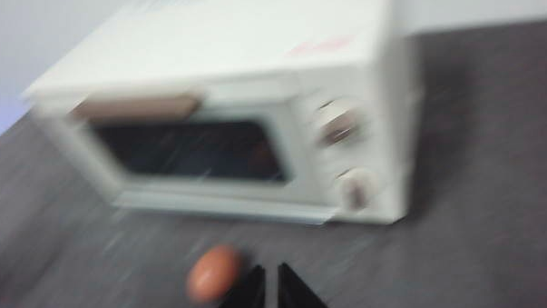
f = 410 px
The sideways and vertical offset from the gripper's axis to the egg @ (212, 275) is 5.5 centimeters left and 15.7 centimeters down.
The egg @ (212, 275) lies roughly 28.3 centimeters from the fingertips.
